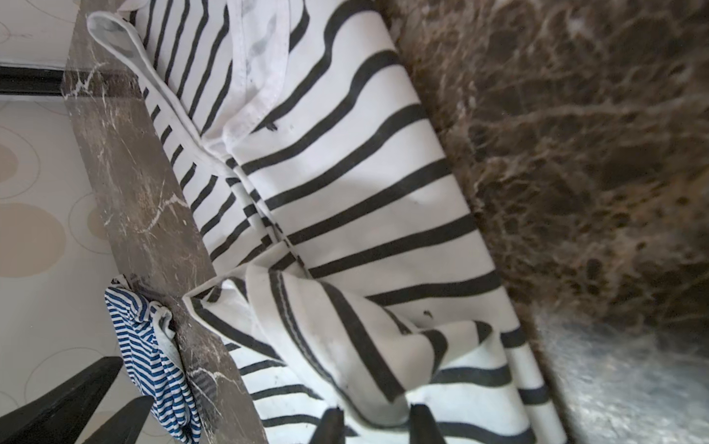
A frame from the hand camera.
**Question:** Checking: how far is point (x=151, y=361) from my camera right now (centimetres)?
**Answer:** The depth is 40.8 cm.

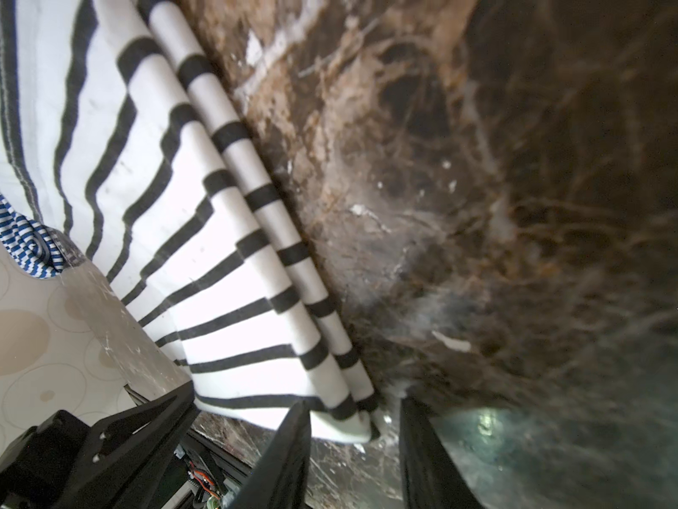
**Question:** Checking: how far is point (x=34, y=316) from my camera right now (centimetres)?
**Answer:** The depth is 56.2 cm.

